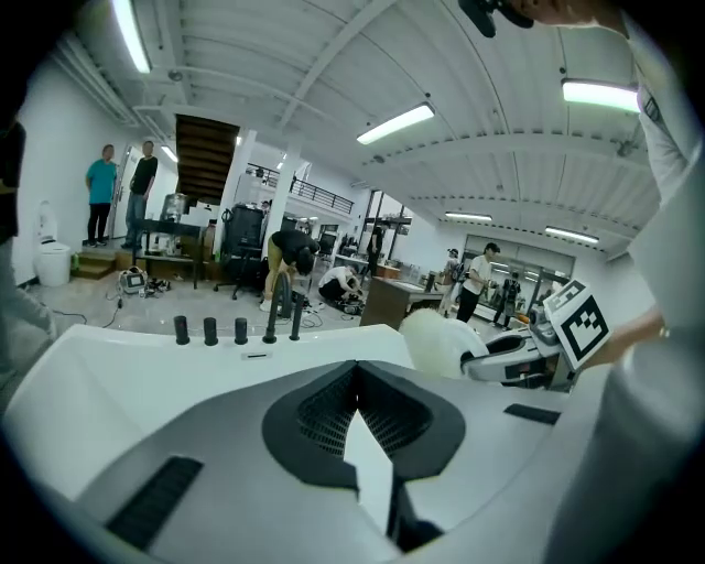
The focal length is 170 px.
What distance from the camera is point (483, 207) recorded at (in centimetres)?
313.7

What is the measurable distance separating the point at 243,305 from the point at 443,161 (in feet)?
11.879

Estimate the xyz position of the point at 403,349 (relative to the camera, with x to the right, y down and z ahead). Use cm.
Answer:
(28.0, 38.9, 84.8)

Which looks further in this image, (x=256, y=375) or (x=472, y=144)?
(x=472, y=144)

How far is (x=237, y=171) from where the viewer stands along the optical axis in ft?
7.397

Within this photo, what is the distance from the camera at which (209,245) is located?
2120 millimetres

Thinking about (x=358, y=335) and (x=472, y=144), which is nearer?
(x=358, y=335)

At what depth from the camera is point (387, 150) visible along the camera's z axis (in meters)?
2.387

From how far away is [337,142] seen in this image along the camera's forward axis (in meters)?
2.456

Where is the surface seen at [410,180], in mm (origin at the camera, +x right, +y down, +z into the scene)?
(1258, -2161, 3203)

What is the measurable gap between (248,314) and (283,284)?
1636mm

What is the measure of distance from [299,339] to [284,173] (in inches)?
110.10

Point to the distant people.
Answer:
[101,185]

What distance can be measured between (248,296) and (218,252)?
1003 millimetres

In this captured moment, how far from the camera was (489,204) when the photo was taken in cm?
285.6

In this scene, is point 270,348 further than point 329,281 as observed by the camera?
No

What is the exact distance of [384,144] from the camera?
88.77 inches

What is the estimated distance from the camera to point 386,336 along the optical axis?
0.863 metres
